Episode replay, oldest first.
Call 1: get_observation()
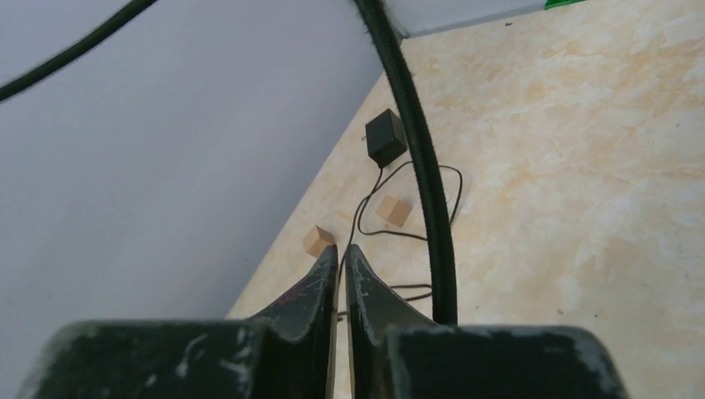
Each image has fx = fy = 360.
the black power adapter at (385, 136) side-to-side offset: 1.9 in right
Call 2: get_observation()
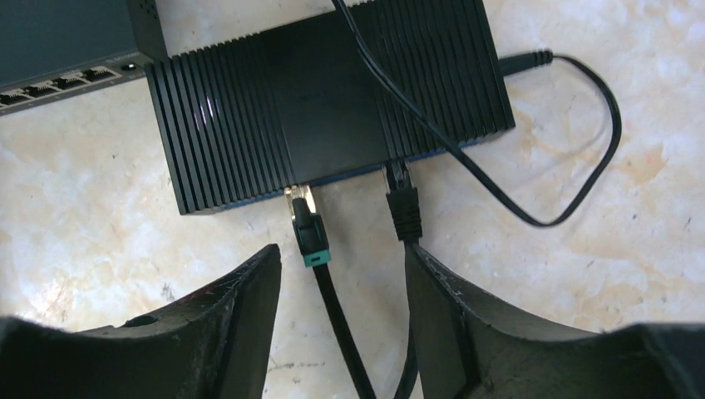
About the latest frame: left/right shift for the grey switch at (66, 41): 4.7 in left
